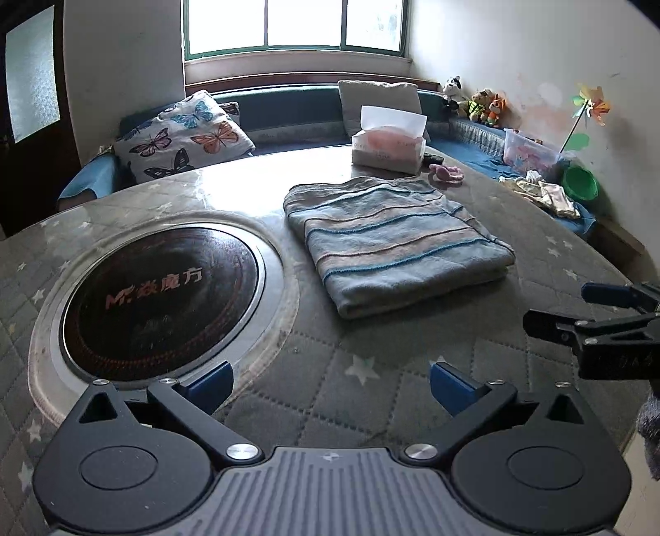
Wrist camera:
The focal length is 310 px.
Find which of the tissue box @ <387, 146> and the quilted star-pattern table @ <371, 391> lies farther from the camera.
tissue box
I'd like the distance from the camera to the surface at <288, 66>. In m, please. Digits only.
2.041
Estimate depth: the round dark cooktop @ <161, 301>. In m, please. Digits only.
0.264
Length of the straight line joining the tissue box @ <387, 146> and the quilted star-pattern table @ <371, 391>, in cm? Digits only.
43.9
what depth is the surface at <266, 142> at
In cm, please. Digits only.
171.3
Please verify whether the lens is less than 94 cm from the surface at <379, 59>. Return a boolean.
false
